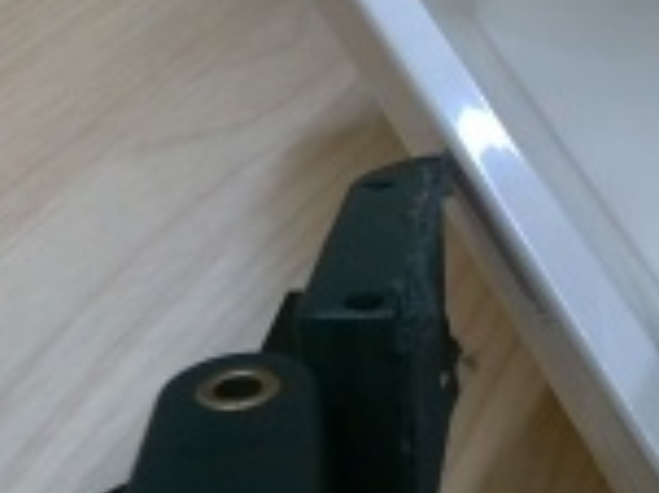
<question>Depth reading at point x=421, y=80? Measure in centimeters.</question>
<answer>9.9 centimeters</answer>
<question>What distance is point x=264, y=482 from the camera at? Measure in centimeters.</question>
<answer>6.5 centimeters</answer>
<question>Point x=312, y=381 closer than point x=115, y=325? Answer yes or no.</question>
<answer>yes</answer>
<question>Depth estimate for point x=93, y=58, please. Measure in centimeters.</question>
<answer>17.6 centimeters</answer>
<question>Report the depth value at point x=285, y=181. Measure in centimeters.</question>
<answer>16.3 centimeters</answer>
